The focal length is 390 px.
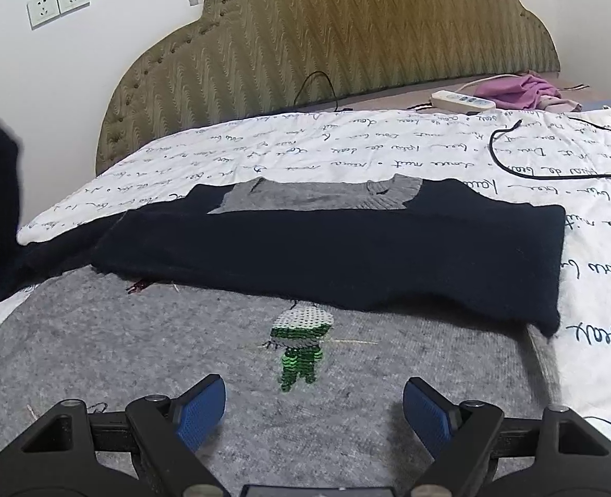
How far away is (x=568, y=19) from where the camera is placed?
1453 mm

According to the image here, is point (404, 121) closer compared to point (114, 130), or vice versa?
point (404, 121)

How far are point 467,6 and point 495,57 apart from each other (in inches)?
10.73

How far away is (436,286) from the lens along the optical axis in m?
0.210

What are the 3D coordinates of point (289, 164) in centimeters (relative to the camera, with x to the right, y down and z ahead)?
(-2.1, -11.0, 49.8)

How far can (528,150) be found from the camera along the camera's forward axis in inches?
16.75

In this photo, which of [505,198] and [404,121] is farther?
[404,121]

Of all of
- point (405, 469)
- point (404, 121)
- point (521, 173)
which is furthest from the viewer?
point (404, 121)

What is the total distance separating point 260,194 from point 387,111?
35.9cm

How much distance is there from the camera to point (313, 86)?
1.109m

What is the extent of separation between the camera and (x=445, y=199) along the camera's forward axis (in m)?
0.321

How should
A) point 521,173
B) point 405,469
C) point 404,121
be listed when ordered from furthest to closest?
point 404,121 > point 521,173 > point 405,469

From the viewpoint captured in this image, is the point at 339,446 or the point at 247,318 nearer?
the point at 339,446

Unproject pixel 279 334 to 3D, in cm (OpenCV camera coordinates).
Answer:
(-1.5, 4.8, 21.4)

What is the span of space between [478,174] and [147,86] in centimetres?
87.7

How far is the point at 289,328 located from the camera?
0.714 feet

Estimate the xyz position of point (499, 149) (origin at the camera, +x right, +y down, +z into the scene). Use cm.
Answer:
(24.5, -13.3, 44.2)

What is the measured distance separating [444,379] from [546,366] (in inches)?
1.94

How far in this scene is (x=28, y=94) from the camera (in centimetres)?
78.4

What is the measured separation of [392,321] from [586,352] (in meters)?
0.112

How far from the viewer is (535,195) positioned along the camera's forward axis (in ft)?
1.034

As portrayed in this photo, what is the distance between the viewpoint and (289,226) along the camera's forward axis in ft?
1.029

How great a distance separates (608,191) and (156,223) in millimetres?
450
